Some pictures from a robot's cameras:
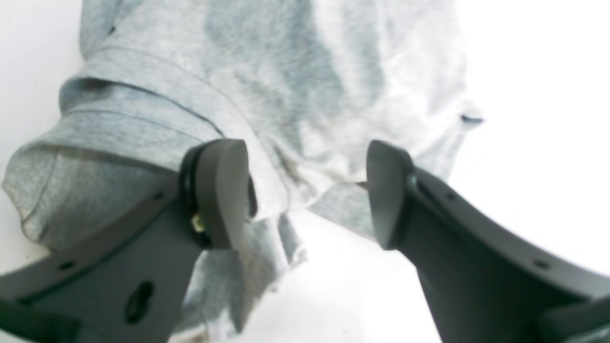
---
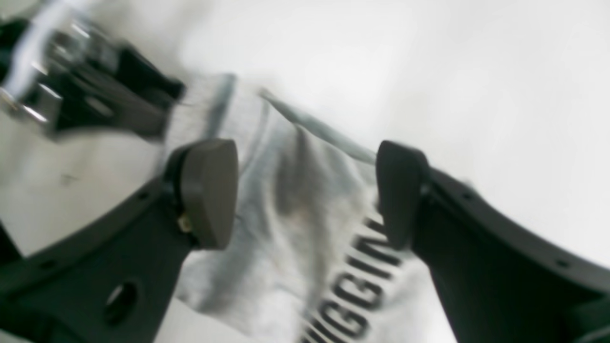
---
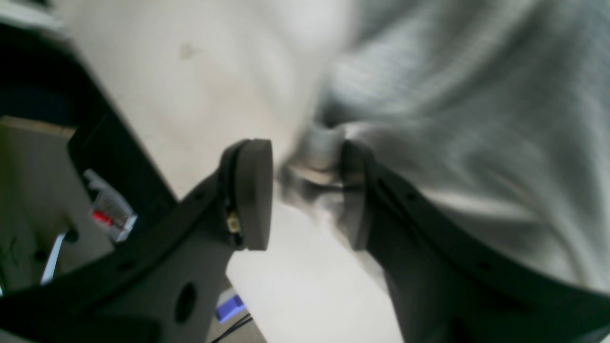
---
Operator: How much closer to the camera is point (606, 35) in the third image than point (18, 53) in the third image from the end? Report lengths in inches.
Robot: 4.2in
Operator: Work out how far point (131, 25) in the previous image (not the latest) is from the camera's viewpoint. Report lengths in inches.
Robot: 10.8in
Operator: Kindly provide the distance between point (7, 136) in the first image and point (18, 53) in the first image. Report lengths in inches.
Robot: 2.9in
